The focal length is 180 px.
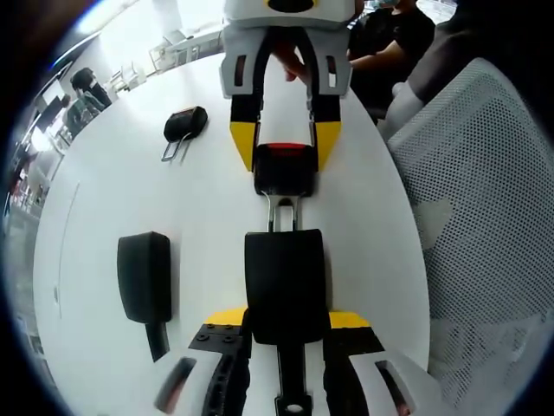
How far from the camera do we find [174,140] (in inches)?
6.97

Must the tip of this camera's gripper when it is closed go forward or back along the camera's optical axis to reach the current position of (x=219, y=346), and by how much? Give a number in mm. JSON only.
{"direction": "back", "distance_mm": 53}

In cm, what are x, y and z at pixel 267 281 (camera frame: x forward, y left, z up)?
(11.0, 1.1, -3.7)

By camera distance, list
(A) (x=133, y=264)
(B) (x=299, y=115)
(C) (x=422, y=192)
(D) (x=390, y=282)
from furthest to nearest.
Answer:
(B) (x=299, y=115), (C) (x=422, y=192), (D) (x=390, y=282), (A) (x=133, y=264)

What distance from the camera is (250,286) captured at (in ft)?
0.360

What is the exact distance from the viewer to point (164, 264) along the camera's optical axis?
12.0 centimetres

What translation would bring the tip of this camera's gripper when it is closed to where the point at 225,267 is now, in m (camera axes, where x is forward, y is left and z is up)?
(0.017, 0.050, 0.023)

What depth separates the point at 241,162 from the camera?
6.58 inches

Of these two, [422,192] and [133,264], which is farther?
[422,192]

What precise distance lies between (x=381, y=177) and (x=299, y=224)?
3.94 inches

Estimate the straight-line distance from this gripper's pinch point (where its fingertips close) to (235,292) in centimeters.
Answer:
4.3

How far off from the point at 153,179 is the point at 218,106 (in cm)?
13.2

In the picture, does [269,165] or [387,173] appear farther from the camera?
[387,173]

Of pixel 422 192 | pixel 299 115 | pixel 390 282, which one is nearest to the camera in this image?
pixel 390 282

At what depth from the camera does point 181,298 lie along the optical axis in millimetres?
122

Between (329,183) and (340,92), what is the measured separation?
3.21 inches

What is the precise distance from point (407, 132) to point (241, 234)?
0.694 ft

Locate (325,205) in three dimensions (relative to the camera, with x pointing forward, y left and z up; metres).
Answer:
(0.152, -0.033, 0.013)

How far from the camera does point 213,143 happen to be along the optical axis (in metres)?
0.177

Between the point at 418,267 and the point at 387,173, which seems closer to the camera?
the point at 418,267

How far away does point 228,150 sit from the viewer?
17.3 centimetres

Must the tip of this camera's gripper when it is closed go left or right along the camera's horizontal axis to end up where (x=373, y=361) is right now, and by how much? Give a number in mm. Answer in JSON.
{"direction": "right", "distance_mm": 31}

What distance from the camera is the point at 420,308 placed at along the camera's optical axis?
12.0cm

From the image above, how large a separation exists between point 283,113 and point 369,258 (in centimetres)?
18.5

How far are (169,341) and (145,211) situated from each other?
0.419 feet

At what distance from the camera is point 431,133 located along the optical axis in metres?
0.129

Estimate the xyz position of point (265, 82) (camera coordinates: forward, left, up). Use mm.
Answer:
(229, 33, 220)
